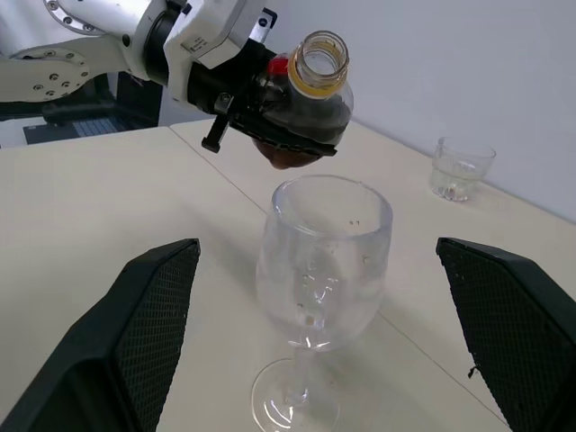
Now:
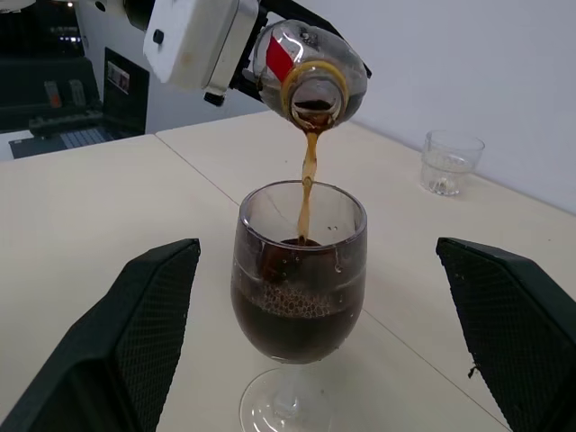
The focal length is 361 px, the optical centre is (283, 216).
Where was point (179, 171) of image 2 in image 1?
[193, 164]
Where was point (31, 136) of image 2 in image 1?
[45, 123]
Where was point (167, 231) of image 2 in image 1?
[181, 222]
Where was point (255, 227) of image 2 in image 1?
[286, 215]
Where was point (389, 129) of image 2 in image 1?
[400, 133]
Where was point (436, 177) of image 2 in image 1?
[445, 183]
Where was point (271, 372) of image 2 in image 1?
[282, 361]
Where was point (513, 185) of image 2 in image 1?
[521, 195]
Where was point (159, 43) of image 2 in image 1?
moved
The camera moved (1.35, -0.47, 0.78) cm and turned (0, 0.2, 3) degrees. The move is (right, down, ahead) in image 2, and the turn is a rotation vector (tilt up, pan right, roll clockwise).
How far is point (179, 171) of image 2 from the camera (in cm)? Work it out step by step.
Match in image 1: (193, 164)
Lens distortion: small
Without the rotation = (193, 164) rotated by (0, -0.2, -3) degrees = (189, 169)
Disparity in x = 189 - 179 = 10 px
Pixels from centre = 189 - 283 = -94 px
Depth = (focal length * move right - pixels from centre * move ahead) / disparity = (361 * 1.35 - (-94) * 0.78) / 10 = (487.35 - (-73.32)) / 10 = 560.67 / 10 = 56.1 cm
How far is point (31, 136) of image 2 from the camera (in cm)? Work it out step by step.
Match in image 1: (45, 123)
Lens distortion: small
Without the rotation = (45, 123) rotated by (0, -0.2, -3) degrees = (39, 135)
Disparity in x = 39 - 31 = 8 px, too small to triangulate
Depth ~ 98.1 cm
